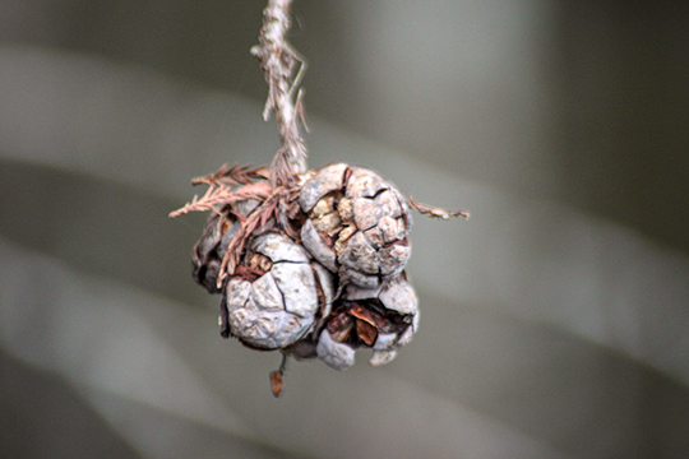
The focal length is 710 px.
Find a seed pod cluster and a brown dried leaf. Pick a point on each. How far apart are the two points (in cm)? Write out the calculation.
Seed pod cluster: pixel (308, 263), depth ≈ 13.6 cm
Brown dried leaf: pixel (437, 211), depth ≈ 14.4 cm
Offset in the image plane ≈ 2.7 cm
Depth offset = 14.4 − 13.6 = 0.8 cm
Straight-line distance = √(offset in the image plane² + depth offset²) = √(2.7² + 0.8²) = 2.8 cm
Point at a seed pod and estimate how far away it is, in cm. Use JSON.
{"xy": [355, 225], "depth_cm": 13.3}
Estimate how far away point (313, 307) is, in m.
0.134
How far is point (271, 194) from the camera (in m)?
0.145
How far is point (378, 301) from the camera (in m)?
0.140
